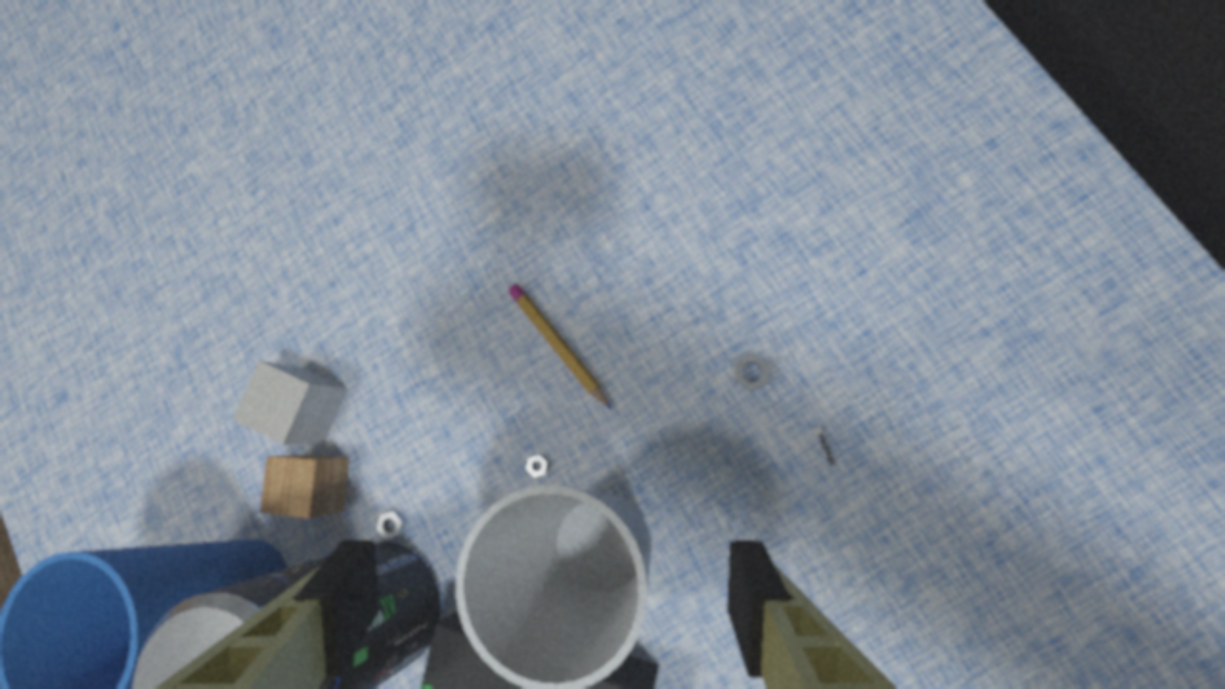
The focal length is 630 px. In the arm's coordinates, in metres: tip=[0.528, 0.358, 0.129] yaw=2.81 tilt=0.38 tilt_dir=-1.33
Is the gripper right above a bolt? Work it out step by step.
Bolt: pixel (820, 431)
Spot straight below the gripper: (668, 488)
Error right in the image ~ 0.074 m
Error up in the image ~ 0.029 m
Image right, in the arm's axes = (cos(yaw), sin(yaw)) = (cos(2.81), sin(2.81)) = (-0.946, 0.326)
Image up, in the arm's axes = (-sin(yaw), cos(yaw)) = (-0.326, -0.946)
Move = error right * image right + error up * image up = 0.074 * (-0.946, 0.326) + 0.029 * (-0.326, -0.946) = (-0.079, -0.003) m
New position = tip + move = (0.528, 0.358) + (-0.079, -0.003) = (0.449, 0.355) m
Length of the move = sqrt((-0.079)**2 + (-0.003)**2) = 0.079 m
Lined up (within 0.02 m)? 0.079 >= 0.02, so no
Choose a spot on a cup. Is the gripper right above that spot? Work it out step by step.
Cup: pixel (556, 584)
Spot straight below the gripper: (668, 488)
Error right in the image ~ -0.053 m
Error up in the image ~ -0.046 m
Image right, in the arm's axes = (cos(yaw), sin(yaw)) = (cos(2.81), sin(2.81)) = (-0.946, 0.326)
Image up, in the arm's axes = (-sin(yaw), cos(yaw)) = (-0.326, -0.946)
Move = error right * image right + error up * image up = -0.053 * (-0.946, 0.326) + (-0.046) * (-0.326, -0.946) = (0.065, 0.026) m
New position = tip + move = (0.528, 0.358) + (0.065, 0.026) = (0.593, 0.384) m
Length of the move = sqrt(0.065**2 + 0.026**2) = 0.070 m
Lined up (within 0.02 m)? 0.070 >= 0.02, so no
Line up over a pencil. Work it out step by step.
Pencil: pixel (557, 343)
Spot straight below the gripper: (668, 488)
Error right in the image ~ -0.057 m
Error up in the image ~ 0.074 m
Image right, in the arm's axes = (cos(yaw), sin(yaw)) = (cos(2.81), sin(2.81)) = (-0.946, 0.326)
Image up, in the arm's axes = (-sin(yaw), cos(yaw)) = (-0.326, -0.946)
Move = error right * image right + error up * image up = -0.057 * (-0.946, 0.326) + 0.074 * (-0.326, -0.946) = (0.030, -0.089) m
New position = tip + move = (0.528, 0.358) + (0.030, -0.089) = (0.558, 0.269) m
Length of the move = sqrt(0.030**2 + (-0.089)**2) = 0.094 m
Lined up before moving (within 0.02 m)? 0.094 >= 0.02, so no
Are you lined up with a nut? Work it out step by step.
Nut: pixel (544, 466)
Spot straight below the gripper: (668, 488)
Error right in the image ~ -0.065 m
Error up in the image ~ 0.010 m
Image right, in the arm's axes = (cos(yaw), sin(yaw)) = (cos(2.81), sin(2.81)) = (-0.946, 0.326)
Image up, in the arm's axes = (-sin(yaw), cos(yaw)) = (-0.326, -0.946)
Move = error right * image right + error up * image up = -0.065 * (-0.946, 0.326) + 0.010 * (-0.326, -0.946) = (0.058, -0.031) m
New position = tip + move = (0.528, 0.358) + (0.058, -0.031) = (0.586, 0.327) m
Length of the move = sqrt(0.058**2 + (-0.031)**2) = 0.066 m
Lined up (within 0.02 m)? 0.066 >= 0.02, so no
